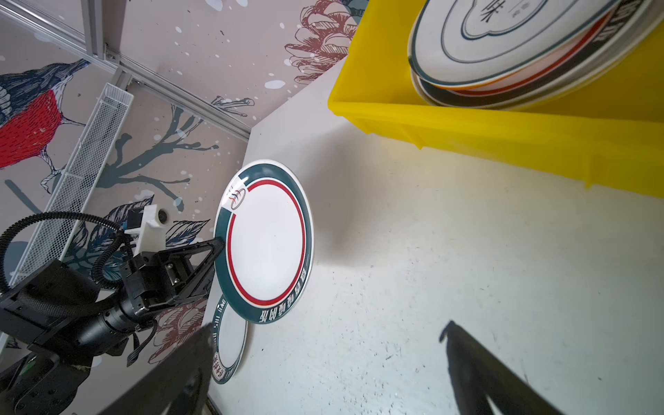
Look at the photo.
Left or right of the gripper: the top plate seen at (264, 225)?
left
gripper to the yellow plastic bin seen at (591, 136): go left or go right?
right
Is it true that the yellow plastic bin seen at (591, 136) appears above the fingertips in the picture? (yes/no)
yes
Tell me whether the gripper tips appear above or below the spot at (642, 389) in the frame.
above
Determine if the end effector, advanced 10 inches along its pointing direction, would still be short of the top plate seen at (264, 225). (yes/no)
no
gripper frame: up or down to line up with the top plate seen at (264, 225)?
down
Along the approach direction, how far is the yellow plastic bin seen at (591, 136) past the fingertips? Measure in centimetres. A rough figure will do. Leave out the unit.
6
